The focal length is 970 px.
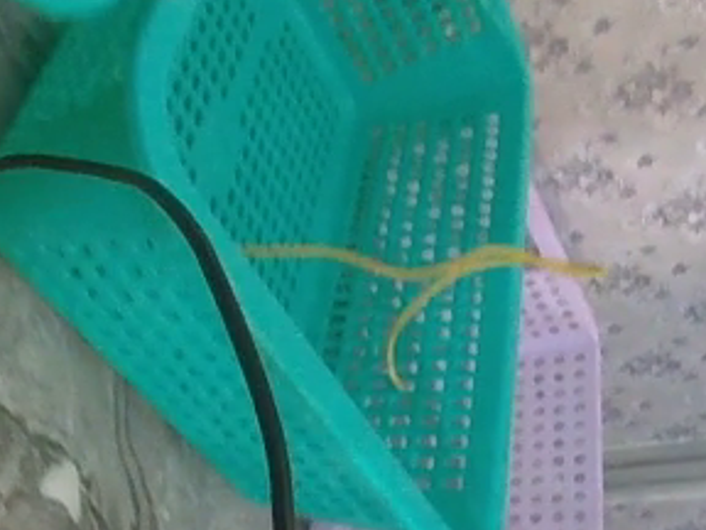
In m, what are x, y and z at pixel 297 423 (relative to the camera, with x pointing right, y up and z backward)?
(-0.018, -0.051, -0.308)

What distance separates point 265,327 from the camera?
26.0cm

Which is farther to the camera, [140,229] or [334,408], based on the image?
[334,408]

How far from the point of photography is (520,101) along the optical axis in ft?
1.876

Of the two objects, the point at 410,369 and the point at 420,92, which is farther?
the point at 420,92

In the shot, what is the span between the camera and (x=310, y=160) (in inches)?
21.21

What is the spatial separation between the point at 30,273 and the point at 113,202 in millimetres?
67

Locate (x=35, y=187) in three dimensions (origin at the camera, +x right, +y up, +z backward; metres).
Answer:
(-0.094, 0.023, -0.281)

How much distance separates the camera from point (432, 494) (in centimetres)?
40.8

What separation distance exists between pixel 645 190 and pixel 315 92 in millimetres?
288

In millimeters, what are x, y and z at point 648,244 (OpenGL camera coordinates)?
(226, 14, -760)

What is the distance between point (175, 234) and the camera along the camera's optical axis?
0.256m

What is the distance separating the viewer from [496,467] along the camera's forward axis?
1.349 feet

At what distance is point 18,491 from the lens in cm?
30.2

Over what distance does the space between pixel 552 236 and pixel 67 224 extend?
1.519 feet

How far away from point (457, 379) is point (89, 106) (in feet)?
0.784

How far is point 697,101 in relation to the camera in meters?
0.662

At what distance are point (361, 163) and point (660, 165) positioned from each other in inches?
9.80

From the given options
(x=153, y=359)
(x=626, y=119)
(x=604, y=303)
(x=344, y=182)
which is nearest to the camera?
(x=153, y=359)

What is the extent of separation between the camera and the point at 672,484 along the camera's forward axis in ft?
3.090

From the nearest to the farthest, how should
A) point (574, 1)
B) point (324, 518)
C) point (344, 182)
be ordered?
point (324, 518) < point (344, 182) < point (574, 1)

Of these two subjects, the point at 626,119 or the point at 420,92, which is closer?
the point at 420,92

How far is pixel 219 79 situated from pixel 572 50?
277mm
